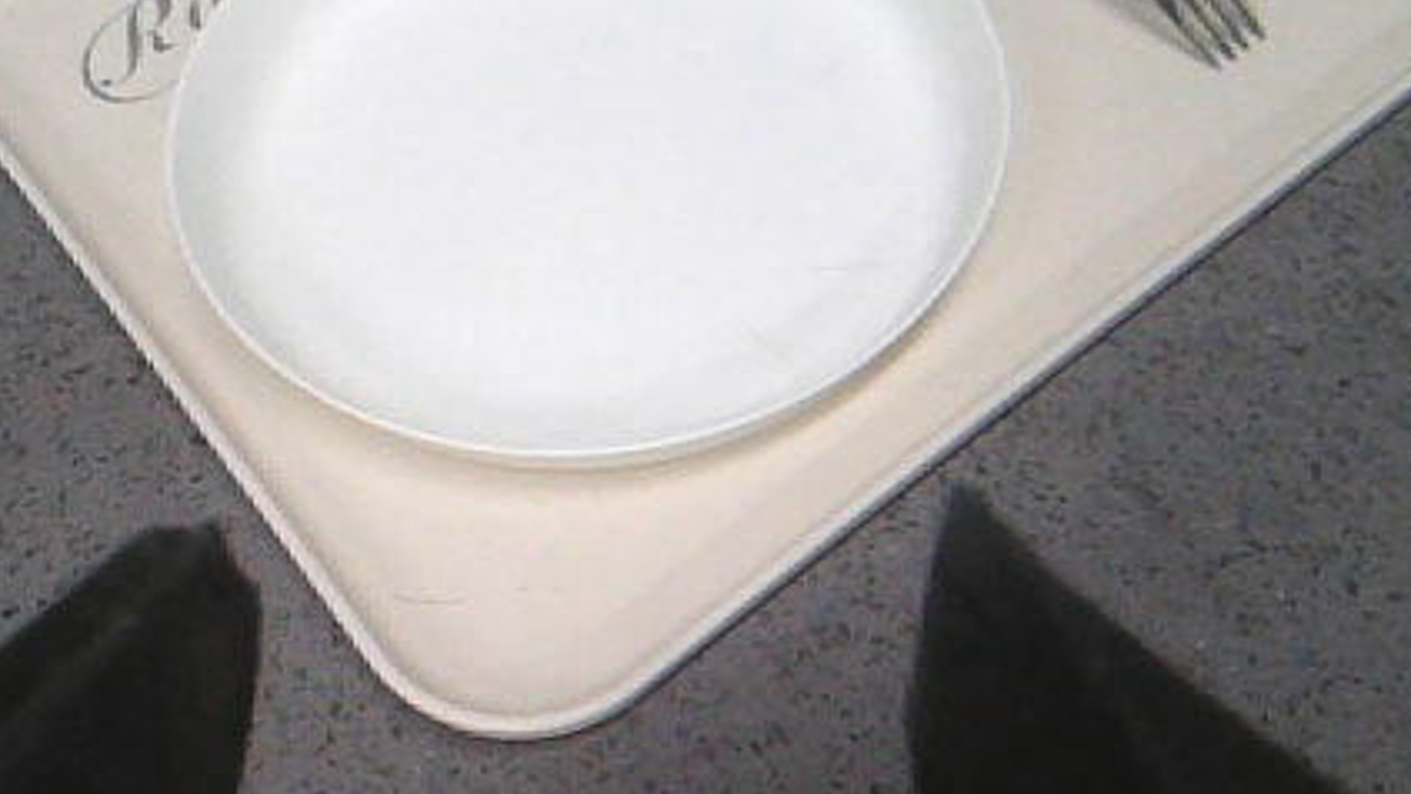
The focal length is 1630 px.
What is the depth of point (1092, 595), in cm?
30.4
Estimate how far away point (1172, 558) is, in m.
0.31
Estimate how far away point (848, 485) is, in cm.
32.0
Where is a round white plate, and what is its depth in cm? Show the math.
Position in the image: (592, 131)
Edge pixels: (171, 143), (1005, 143)
Apparent size = 1005 - 171 = 834 px
Real size ≈ 18.3 cm
Distance from the camera = focal length · real size / apparent size = 1630 · 18.3 / 834 = 35.8 cm
